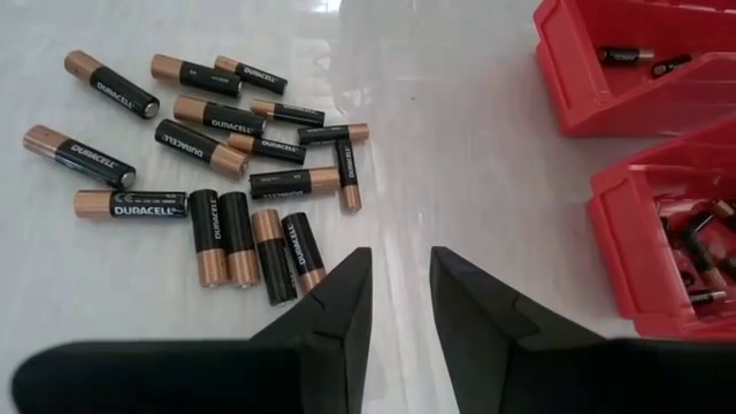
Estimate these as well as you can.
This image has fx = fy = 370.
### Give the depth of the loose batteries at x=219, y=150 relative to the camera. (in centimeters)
19.7 centimeters.

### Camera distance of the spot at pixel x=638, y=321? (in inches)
8.0 inches.

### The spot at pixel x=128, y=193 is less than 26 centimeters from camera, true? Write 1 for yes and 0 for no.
1

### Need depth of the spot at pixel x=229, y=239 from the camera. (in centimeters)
18.5 centimeters.

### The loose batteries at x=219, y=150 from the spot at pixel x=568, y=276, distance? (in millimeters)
224 millimeters.

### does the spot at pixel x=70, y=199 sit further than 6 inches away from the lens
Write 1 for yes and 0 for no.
1

